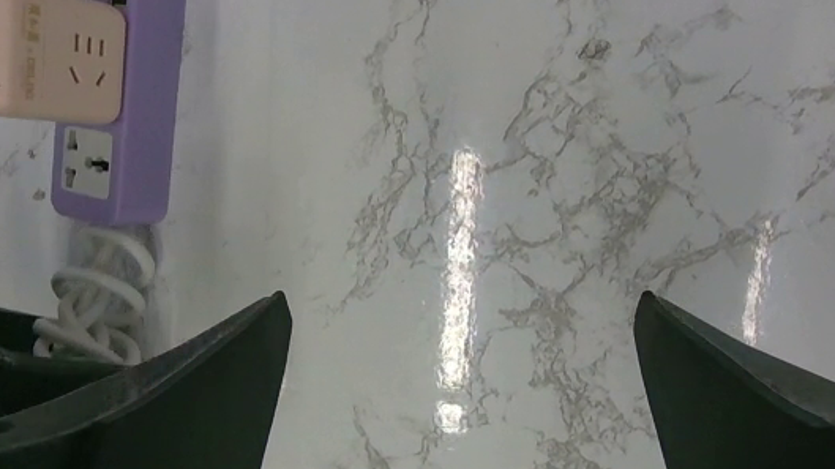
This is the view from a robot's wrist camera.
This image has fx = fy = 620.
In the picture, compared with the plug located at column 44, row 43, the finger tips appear lower.
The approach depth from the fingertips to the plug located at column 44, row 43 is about 14.6 cm.
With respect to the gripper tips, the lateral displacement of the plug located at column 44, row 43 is 17.5 cm to the left.
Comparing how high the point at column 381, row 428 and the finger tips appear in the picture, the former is lower.
